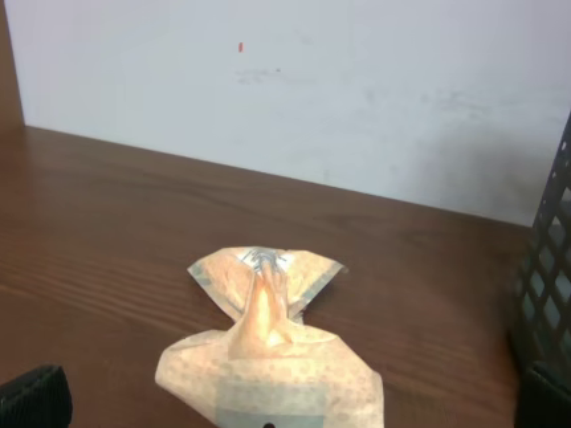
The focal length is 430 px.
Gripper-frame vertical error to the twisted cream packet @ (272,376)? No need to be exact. It's 12 centimetres down in the gripper's frame.
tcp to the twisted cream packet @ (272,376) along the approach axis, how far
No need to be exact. 13 centimetres in the pointing direction.
